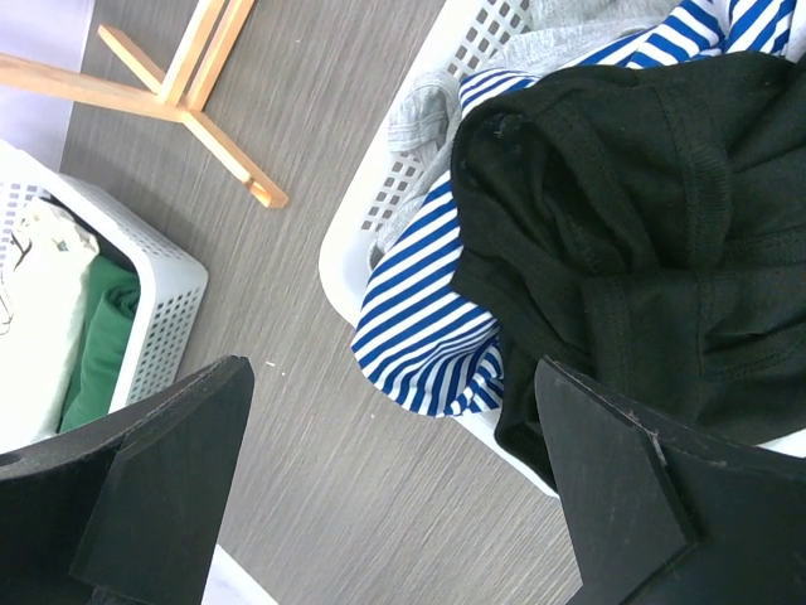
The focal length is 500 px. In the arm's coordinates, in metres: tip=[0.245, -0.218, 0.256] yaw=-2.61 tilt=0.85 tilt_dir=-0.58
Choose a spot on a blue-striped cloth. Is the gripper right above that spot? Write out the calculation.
Blue-striped cloth: pixel (426, 343)
Spot straight below the gripper: (496, 313)
Offset right in the image ≈ -0.038 m
Offset up in the image ≈ -0.019 m
Image right, in the arm's axes = (cos(yaw), sin(yaw)) = (cos(-2.61), sin(-2.61)) = (-0.862, -0.507)
Image up, in the arm's axes = (-sin(yaw), cos(yaw)) = (0.507, -0.862)
Move = offset right × image right + offset up × image up = -0.038 × (-0.862, -0.507) + (-0.019) × (0.507, -0.862) = (0.023, 0.036) m
Target = tip + move = (0.245, -0.218) + (0.023, 0.036) = (0.268, -0.182) m
Length of the move = √(0.023² + 0.036²) = 0.043 m
Lined up (within 0.02 m)? 0.043 ≥ 0.02, so no
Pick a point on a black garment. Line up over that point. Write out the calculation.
Black garment: pixel (631, 201)
Spot straight below the gripper: (496, 313)
Offset right in the image ≈ 0.061 m
Offset up in the image ≈ 0.052 m
Image right, in the arm's axes = (cos(yaw), sin(yaw)) = (cos(-2.61), sin(-2.61)) = (-0.862, -0.507)
Image up, in the arm's axes = (-sin(yaw), cos(yaw)) = (0.507, -0.862)
Move = offset right × image right + offset up × image up = 0.061 × (-0.862, -0.507) + 0.052 × (0.507, -0.862) = (-0.026, -0.076) m
Target = tip + move = (0.245, -0.218) + (-0.026, -0.076) = (0.219, -0.294) m
Length of the move = √((-0.026)² + (-0.076)²) = 0.080 m
Lined up to begin with (within 0.02 m)? 0.080 ≥ 0.02, so no
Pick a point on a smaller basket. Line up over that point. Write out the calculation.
Smaller basket: pixel (171, 276)
Spot straight below the gripper: (496, 313)
Offset right in the image ≈ -0.307 m
Offset up in the image ≈ 0.003 m
Image right, in the arm's axes = (cos(yaw), sin(yaw)) = (cos(-2.61), sin(-2.61)) = (-0.862, -0.507)
Image up, in the arm's axes = (-sin(yaw), cos(yaw)) = (0.507, -0.862)
Move = offset right × image right + offset up × image up = -0.307 × (-0.862, -0.507) + 0.003 × (0.507, -0.862) = (0.266, 0.153) m
Target = tip + move = (0.245, -0.218) + (0.266, 0.153) = (0.511, -0.065) m
Length of the move = √(0.266² + 0.153²) = 0.307 m
Lined up to begin with (within 0.02 m)? 0.307 ≥ 0.02, so no
